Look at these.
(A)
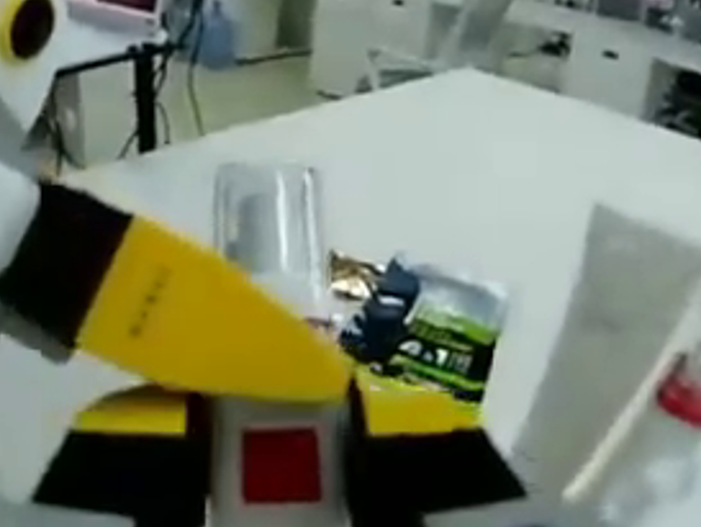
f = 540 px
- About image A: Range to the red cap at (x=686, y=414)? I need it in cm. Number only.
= 20
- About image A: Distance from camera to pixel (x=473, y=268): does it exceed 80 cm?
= No.
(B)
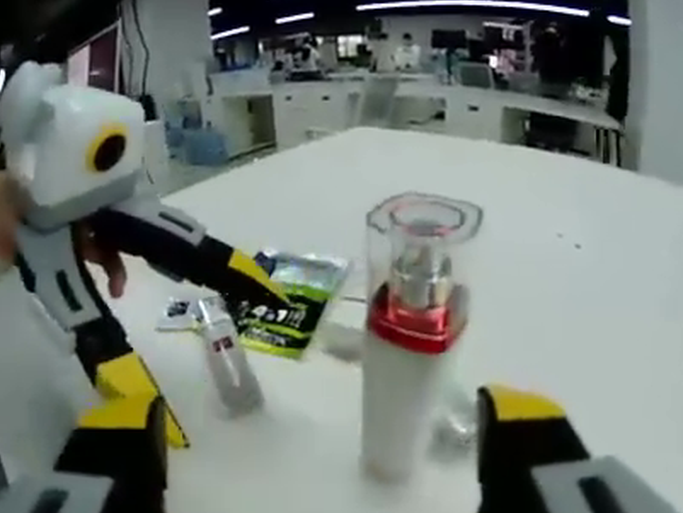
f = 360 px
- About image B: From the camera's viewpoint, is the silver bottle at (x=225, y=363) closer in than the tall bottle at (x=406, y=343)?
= No.
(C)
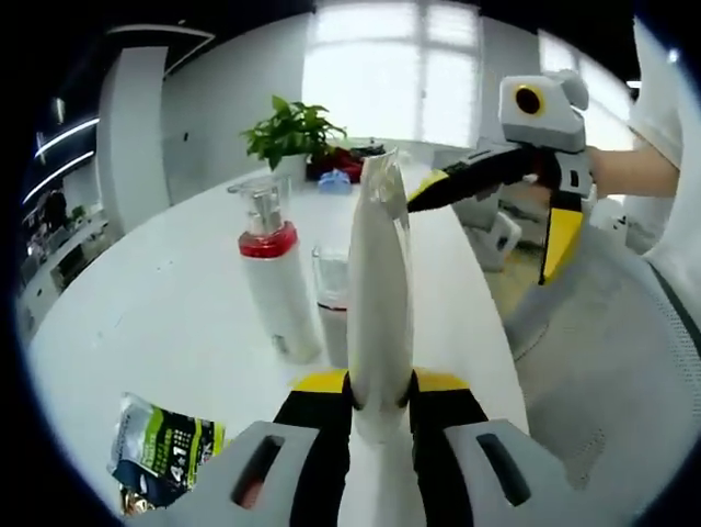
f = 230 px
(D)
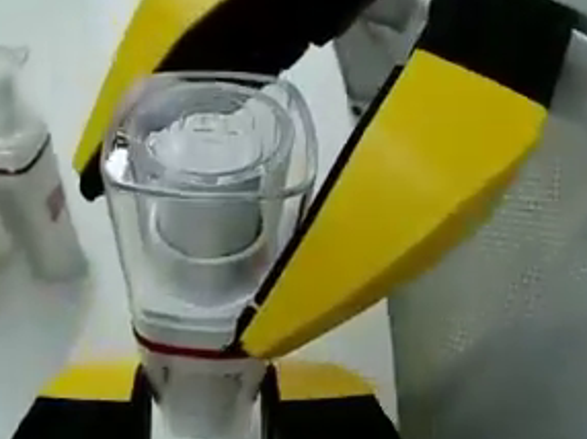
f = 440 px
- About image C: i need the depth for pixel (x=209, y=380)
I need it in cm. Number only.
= 17
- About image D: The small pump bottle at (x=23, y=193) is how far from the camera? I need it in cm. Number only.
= 15
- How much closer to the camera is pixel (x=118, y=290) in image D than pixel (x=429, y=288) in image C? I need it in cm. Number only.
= 11
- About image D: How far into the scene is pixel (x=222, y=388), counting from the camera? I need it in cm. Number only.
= 9
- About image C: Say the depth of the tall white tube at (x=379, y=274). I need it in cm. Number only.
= 7
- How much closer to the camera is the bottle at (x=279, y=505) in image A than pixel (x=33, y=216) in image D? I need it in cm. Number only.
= 6
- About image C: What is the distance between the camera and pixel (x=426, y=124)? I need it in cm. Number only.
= 180
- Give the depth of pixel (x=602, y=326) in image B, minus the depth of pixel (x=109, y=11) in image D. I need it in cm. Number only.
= -15
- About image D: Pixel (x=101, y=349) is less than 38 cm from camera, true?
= Yes.
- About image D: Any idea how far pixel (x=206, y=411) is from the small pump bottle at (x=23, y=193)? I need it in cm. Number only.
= 11
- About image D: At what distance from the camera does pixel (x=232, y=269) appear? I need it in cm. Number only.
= 7
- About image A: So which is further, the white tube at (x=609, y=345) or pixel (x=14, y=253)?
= white tube at (x=609, y=345)
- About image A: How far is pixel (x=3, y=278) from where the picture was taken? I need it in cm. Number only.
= 8
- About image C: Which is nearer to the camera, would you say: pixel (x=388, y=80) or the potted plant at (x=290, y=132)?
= potted plant at (x=290, y=132)
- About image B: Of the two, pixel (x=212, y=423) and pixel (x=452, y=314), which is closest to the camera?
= pixel (x=452, y=314)
